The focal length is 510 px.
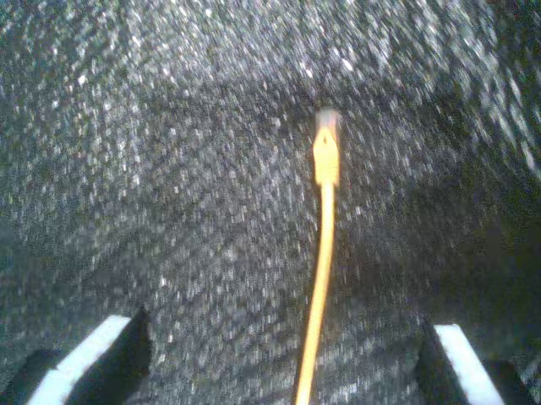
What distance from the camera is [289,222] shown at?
0.268 m

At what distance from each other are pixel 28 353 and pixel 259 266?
0.393 ft

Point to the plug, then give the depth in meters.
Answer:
[325, 126], 0.269 meters

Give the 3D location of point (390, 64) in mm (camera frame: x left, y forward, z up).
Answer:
(-60, 274, 72)

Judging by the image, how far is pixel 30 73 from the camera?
9.98 inches

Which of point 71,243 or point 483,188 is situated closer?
point 71,243

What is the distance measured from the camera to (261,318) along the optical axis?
0.265 meters

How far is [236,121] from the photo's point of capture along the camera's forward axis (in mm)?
266

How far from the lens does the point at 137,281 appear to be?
0.258 metres

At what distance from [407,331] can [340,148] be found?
0.340 ft

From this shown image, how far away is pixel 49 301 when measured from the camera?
254 millimetres

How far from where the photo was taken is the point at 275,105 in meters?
0.268

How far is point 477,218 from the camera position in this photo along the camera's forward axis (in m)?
0.280

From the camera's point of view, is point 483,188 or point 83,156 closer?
point 83,156

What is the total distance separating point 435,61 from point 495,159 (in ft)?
0.206

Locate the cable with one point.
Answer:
[320,253]

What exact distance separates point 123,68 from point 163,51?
0.021 meters

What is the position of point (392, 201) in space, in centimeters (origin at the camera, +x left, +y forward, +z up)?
(-6.2, 27.4, 0.0)
